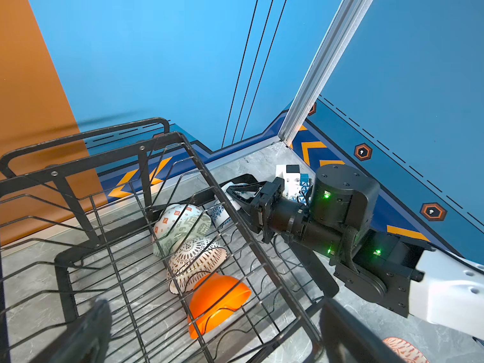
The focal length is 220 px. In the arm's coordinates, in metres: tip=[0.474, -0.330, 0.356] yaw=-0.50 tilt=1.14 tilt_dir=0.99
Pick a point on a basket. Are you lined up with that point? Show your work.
Basket: pixel (87, 317)
Going straight down, the gripper lands at: (178, 355)
Error right in the picture ≈ -0.049 m
Error up in the picture ≈ -0.004 m
Picture right, in the arm's axes = (cos(yaw), sin(yaw)) = (cos(-0.50), sin(-0.50)) = (0.878, -0.479)
Picture up, in the arm's axes = (-sin(yaw), cos(yaw)) = (0.479, 0.878)
Move = error right · picture right + error up · picture up = -0.049 · (0.878, -0.479) + (-0.004) · (0.479, 0.878) = (-0.045, 0.020) m
New position = tip + move = (0.474, -0.330) + (-0.045, 0.020) = (0.429, -0.310) m
Distance to move = √((-0.045)² + 0.020²) = 0.049 m
Lined up (within 0.02 m)? 0.049 ≥ 0.02, so no
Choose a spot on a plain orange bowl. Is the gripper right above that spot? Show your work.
Plain orange bowl: pixel (219, 283)
Going straight down, the gripper lands at: (178, 355)
Error right in the picture ≈ 0.052 m
Error up in the picture ≈ 0.086 m
Picture right, in the arm's axes = (cos(yaw), sin(yaw)) = (cos(-0.50), sin(-0.50)) = (0.878, -0.479)
Picture up, in the arm's axes = (-sin(yaw), cos(yaw)) = (0.479, 0.878)
Move = error right · picture right + error up · picture up = 0.052 · (0.878, -0.479) + 0.086 · (0.479, 0.878) = (0.087, 0.051) m
New position = tip + move = (0.474, -0.330) + (0.087, 0.051) = (0.561, -0.279) m
Distance to move = √(0.087² + 0.051²) = 0.101 m
Lined up (within 0.02 m)? 0.101 ≥ 0.02, so no
